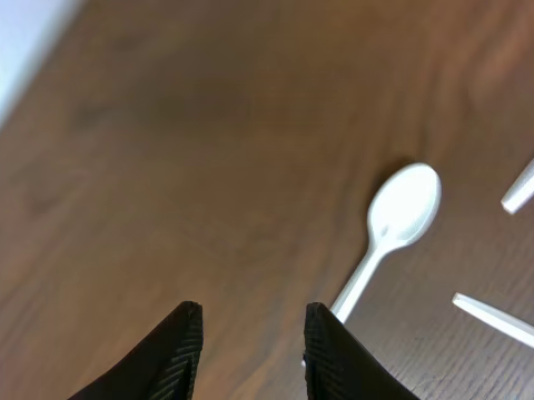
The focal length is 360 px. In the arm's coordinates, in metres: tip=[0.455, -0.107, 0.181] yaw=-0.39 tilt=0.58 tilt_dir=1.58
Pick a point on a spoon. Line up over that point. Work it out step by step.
Spoon: pixel (406, 200)
Going straight down, the gripper lands at: (312, 267)
Offset right in the picture ≈ 0.067 m
Offset up in the picture ≈ 0.050 m
Picture right, in the arm's axes = (cos(yaw), sin(yaw)) = (cos(-0.39), sin(-0.39)) = (0.925, -0.380)
Picture up, in the arm's axes = (-sin(yaw), cos(yaw)) = (0.380, 0.925)
Move = offset right × picture right + offset up × picture up = 0.067 × (0.925, -0.380) + 0.050 × (0.380, 0.925) = (0.081, 0.021) m
Target = tip + move = (0.455, -0.107) + (0.081, 0.021) = (0.536, -0.086) m
Distance to move = √(0.081² + 0.021²) = 0.084 m
Lined up to begin with (within 0.02 m)? 0.084 ≥ 0.02, so no
